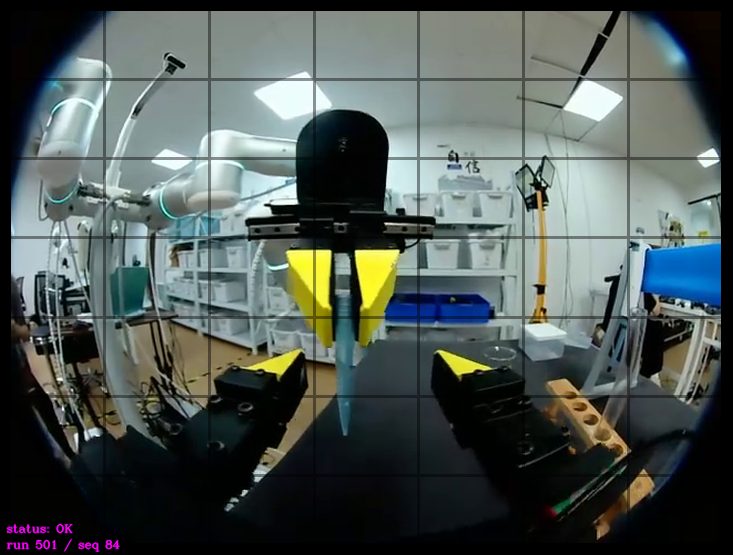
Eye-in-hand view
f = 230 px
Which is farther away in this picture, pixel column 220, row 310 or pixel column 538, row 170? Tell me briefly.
pixel column 220, row 310

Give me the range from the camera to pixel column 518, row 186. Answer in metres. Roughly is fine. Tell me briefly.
Depth: 1.8 m.

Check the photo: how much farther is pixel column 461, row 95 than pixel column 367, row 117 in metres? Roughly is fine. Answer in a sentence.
It's 1.6 m farther away.

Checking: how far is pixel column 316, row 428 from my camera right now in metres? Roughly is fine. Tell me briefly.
Close to 0.3 m.

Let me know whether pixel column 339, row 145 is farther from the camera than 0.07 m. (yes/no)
Yes.

